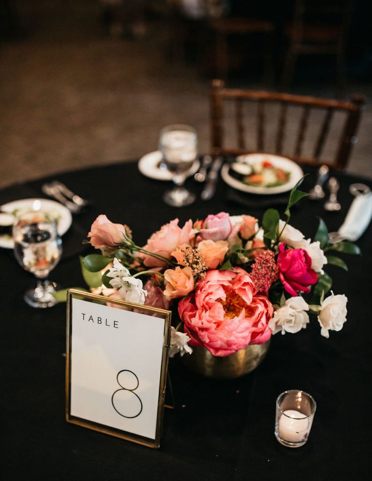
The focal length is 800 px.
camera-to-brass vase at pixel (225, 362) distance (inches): 46.0
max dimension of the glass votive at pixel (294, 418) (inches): 3.2
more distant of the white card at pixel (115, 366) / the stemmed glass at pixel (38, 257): stemmed glass
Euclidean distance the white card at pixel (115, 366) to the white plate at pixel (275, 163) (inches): 31.7
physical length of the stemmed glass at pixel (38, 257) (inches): 5.9
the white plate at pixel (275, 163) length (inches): 7.0
